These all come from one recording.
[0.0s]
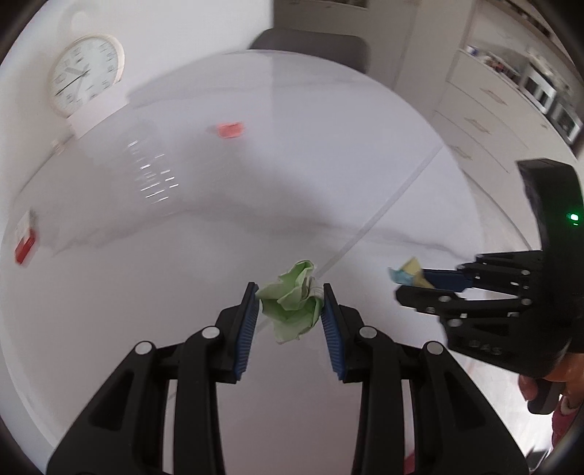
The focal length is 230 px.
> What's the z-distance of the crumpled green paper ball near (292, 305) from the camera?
11.6 centimetres
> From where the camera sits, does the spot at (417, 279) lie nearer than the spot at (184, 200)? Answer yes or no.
yes
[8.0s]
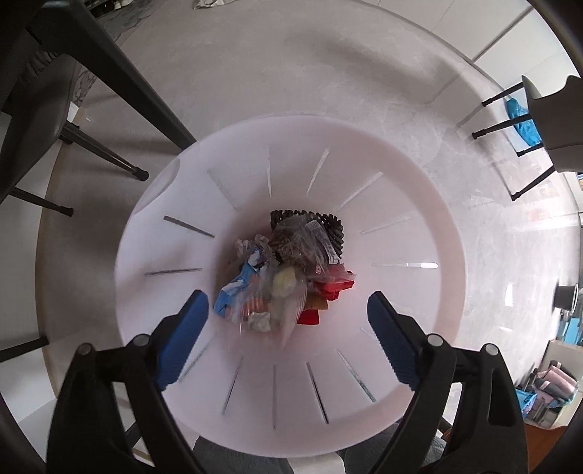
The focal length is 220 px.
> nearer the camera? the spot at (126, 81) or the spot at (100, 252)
the spot at (126, 81)
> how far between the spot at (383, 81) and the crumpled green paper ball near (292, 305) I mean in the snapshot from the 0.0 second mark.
209.6 centimetres
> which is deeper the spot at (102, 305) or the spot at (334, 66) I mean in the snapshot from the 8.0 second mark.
the spot at (334, 66)
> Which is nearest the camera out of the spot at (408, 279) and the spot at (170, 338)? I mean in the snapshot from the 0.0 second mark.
the spot at (408, 279)
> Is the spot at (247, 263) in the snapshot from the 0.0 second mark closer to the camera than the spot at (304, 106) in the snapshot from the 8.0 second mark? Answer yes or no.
yes
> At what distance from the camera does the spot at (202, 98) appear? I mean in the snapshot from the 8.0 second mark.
64.7 centimetres
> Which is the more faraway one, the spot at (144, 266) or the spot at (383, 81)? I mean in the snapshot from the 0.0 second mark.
the spot at (383, 81)
